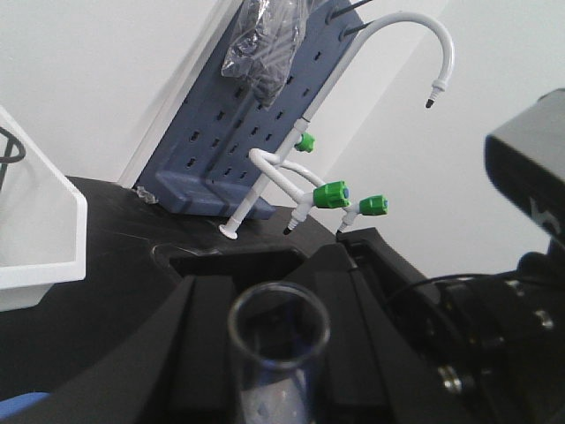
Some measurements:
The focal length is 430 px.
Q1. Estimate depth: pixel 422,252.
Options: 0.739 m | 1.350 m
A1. 1.350 m

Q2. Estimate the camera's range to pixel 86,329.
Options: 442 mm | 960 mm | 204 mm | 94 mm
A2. 442 mm

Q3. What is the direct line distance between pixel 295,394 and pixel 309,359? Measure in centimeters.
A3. 0.7 cm.

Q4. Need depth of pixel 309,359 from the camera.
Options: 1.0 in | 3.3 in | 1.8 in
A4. 3.3 in

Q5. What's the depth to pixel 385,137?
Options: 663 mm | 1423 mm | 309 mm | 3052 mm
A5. 1423 mm

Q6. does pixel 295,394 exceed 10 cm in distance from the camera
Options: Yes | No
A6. No

